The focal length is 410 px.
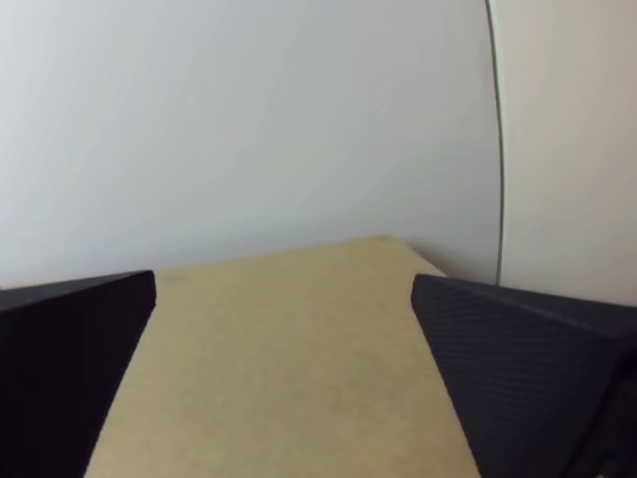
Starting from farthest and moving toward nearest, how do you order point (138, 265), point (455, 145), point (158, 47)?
point (455, 145), point (138, 265), point (158, 47)

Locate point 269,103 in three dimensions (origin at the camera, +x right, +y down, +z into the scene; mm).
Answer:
(-68, -190, 552)

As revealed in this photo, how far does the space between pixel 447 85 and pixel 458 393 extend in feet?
2.073

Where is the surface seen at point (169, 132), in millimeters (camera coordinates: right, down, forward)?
(-206, -145, 526)

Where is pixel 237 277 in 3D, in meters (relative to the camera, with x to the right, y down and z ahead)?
(-0.100, 0.050, 0.505)

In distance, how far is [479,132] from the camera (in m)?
0.665

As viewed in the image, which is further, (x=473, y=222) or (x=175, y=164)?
(x=473, y=222)

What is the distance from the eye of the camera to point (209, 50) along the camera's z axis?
1.659ft

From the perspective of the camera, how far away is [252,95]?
54.2 cm

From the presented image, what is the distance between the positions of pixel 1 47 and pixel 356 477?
2.160ft

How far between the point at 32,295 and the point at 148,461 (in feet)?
0.733

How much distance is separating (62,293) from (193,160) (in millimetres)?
513

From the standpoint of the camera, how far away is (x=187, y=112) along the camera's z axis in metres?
0.525

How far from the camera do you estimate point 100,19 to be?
44.6cm

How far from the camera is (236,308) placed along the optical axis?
431 millimetres

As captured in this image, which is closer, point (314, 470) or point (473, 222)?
point (314, 470)

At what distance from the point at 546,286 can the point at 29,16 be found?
109.3 cm

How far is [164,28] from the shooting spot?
1.565ft

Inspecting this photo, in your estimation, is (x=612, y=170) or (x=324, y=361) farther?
(x=612, y=170)

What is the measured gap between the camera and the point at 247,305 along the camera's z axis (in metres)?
0.436

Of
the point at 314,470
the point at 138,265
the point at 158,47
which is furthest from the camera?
the point at 138,265

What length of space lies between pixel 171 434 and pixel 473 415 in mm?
240

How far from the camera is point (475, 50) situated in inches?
24.29
